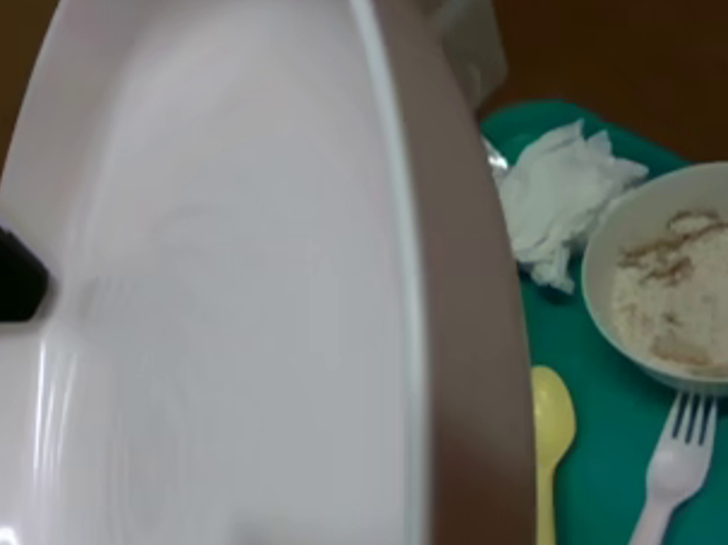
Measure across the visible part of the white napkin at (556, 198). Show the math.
Physical size ~ 5.6 cm
Opposite edges: (512, 170), (597, 224)
Size in the image = sqrt((597 - 512)**2 + (224 - 170)**2) = 101 px
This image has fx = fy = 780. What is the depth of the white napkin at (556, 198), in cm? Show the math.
Depth = focal length * physical size / size in the image = 780 * 5.6 / 101 = 43.2 cm
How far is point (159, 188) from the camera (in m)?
0.160
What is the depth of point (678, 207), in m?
0.402
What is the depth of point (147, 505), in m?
0.153
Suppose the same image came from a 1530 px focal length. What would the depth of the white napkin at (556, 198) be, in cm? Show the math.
Depth = focal length * physical size / size in the image = 1530 * 5.6 / 101 = 84.8 cm
